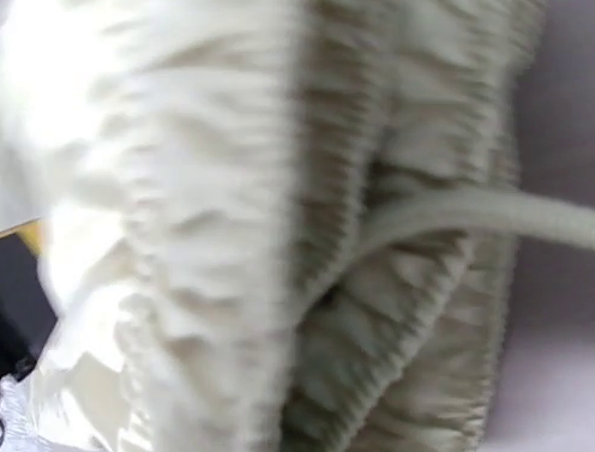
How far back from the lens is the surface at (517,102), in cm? Approx. 9.1 cm
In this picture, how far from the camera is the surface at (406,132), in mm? Approx. 80 mm
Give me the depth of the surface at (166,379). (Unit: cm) Approx. 5.9 cm
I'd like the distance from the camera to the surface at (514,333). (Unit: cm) Approx. 10.4 cm
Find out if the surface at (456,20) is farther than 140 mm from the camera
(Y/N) N
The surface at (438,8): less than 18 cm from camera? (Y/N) Y
